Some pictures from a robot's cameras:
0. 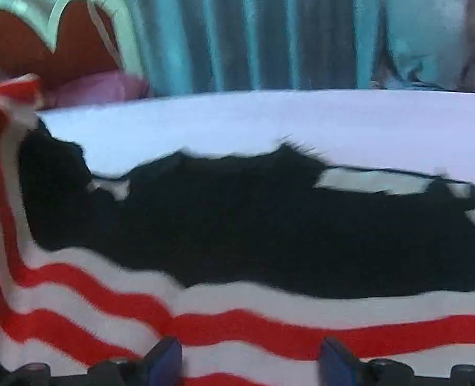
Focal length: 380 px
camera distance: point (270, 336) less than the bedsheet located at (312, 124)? Yes
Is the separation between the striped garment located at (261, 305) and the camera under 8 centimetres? No
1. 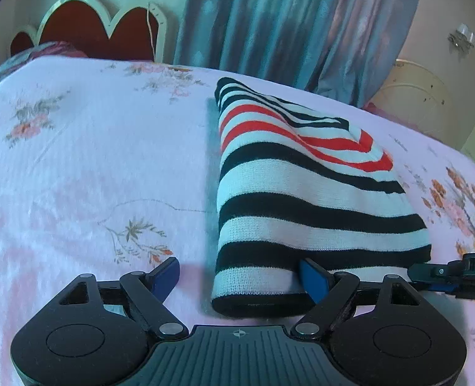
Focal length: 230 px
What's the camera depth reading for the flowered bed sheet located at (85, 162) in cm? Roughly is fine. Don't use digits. Twenty-one centimetres
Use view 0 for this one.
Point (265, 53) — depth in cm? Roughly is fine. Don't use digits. One hundred thirty-nine centimetres
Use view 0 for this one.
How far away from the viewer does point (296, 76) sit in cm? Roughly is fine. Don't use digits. One hundred forty-two centimetres
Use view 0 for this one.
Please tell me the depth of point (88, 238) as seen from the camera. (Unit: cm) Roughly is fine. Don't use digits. Twenty-six centimetres
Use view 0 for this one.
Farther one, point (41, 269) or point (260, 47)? Point (260, 47)
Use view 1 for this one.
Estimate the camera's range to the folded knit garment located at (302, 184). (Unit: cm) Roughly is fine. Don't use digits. Seventeen centimetres
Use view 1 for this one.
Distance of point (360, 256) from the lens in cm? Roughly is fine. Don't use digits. Sixteen centimetres
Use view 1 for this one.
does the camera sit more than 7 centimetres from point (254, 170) Yes
